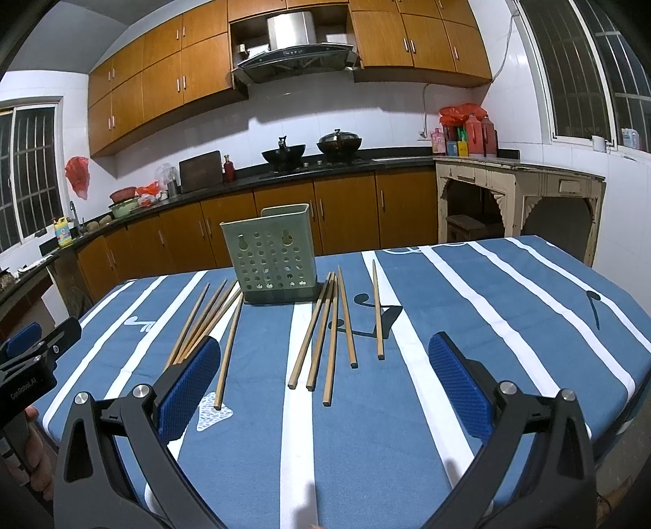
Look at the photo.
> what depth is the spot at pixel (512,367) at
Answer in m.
Looks like 0.204 m.
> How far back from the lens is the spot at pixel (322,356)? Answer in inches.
11.2 in or so.
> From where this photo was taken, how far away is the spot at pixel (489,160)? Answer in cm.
Close to 79.3 cm.
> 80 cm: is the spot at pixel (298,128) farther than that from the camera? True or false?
True
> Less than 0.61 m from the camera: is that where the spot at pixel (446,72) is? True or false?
False
